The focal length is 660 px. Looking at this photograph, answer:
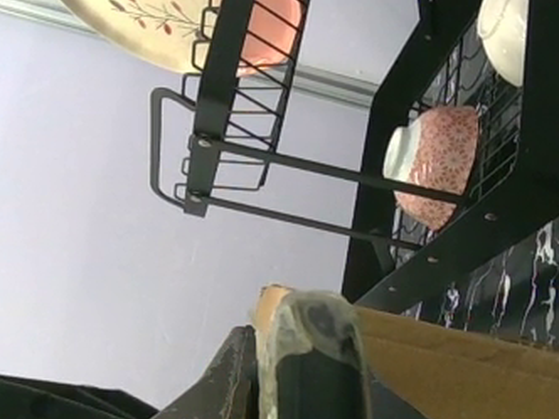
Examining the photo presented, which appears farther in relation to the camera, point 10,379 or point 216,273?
point 216,273

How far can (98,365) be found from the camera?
827mm

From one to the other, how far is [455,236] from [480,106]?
0.231 metres

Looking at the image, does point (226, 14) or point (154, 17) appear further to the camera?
point (154, 17)

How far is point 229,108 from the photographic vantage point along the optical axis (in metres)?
0.377

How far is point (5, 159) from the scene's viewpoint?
88.1 cm

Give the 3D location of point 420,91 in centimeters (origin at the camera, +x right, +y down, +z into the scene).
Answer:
(16.7, -13.9, 78.8)

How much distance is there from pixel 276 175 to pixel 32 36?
1.263 feet

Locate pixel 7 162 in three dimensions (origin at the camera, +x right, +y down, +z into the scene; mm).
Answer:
(-356, -61, 880)

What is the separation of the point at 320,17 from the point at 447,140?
0.336 meters

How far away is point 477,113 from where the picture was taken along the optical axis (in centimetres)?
57.9

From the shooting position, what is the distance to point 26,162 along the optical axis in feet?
2.895

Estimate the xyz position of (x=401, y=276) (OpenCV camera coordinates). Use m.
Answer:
(0.103, 0.057, 0.550)

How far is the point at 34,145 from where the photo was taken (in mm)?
890

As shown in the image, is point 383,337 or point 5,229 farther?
point 5,229

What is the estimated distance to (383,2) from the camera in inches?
30.42

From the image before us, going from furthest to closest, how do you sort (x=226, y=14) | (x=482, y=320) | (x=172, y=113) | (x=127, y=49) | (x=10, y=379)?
(x=172, y=113), (x=127, y=49), (x=482, y=320), (x=226, y=14), (x=10, y=379)

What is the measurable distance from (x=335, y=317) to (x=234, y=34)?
0.308 meters

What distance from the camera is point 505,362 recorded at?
0.672 ft

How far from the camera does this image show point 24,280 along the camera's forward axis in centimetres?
84.3

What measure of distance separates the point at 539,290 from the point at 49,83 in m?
0.718

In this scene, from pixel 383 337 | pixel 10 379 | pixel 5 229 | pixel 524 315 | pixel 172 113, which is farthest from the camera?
pixel 172 113

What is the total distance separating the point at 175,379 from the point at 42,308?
19.1cm
